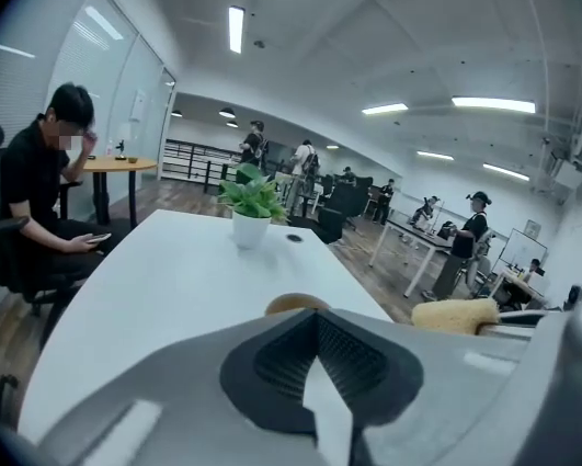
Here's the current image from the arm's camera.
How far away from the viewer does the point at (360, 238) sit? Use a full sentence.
From where the picture was taken, the point at (360, 238) is about 3.17 m away.

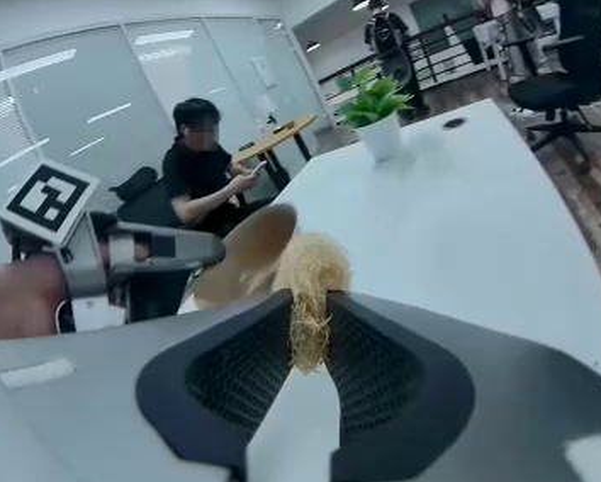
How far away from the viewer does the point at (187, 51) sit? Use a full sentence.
From where the picture was taken, the point at (187, 51) is about 2.04 m away.

